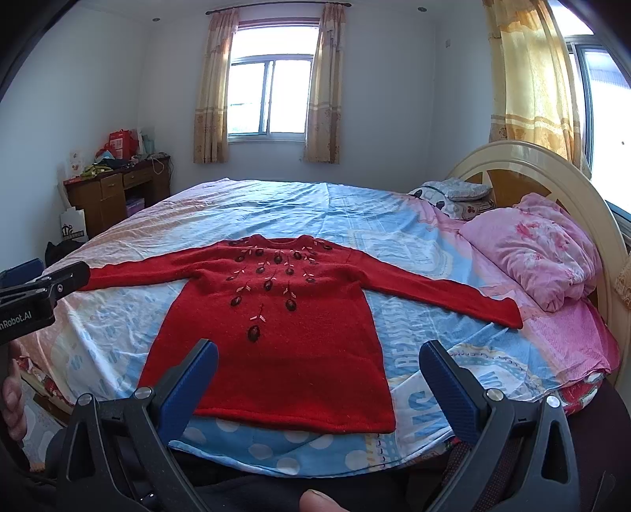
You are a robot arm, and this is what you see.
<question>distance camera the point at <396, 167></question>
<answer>Maybe 222.4 cm.</answer>
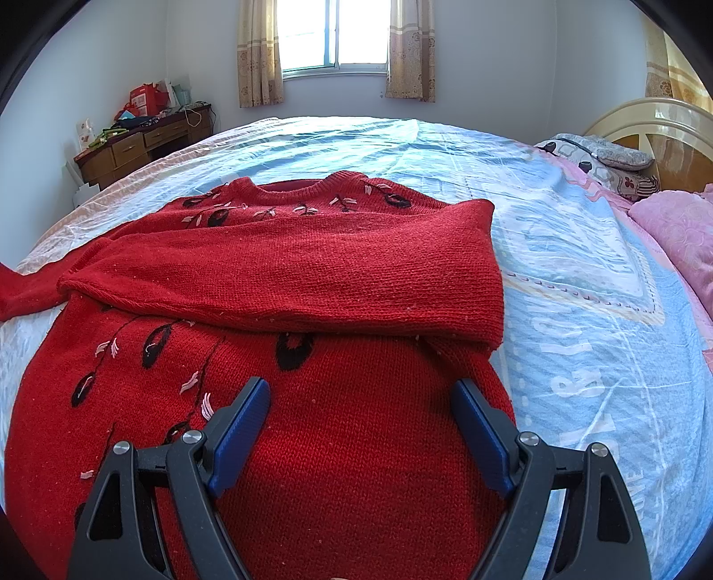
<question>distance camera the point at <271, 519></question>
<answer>Maybe 7.2 cm.</answer>
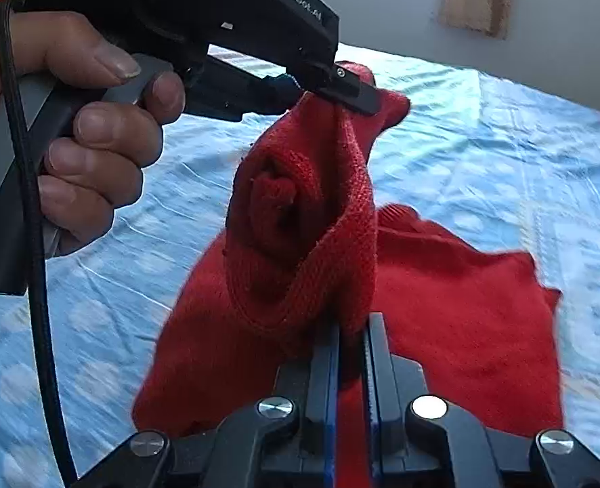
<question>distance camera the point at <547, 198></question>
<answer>Maybe 43.2 cm.</answer>
